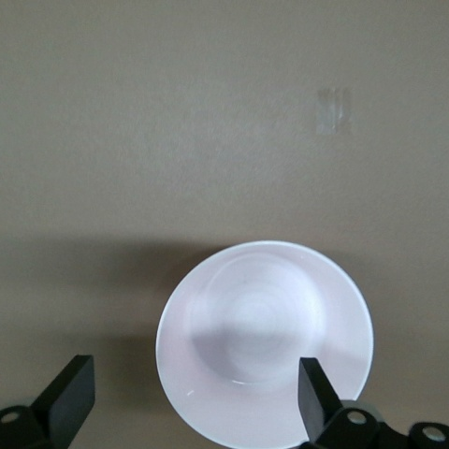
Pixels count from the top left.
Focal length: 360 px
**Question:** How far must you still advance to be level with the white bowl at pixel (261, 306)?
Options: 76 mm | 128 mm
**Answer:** 76 mm

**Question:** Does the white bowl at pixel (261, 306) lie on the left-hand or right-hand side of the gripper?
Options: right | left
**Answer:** right

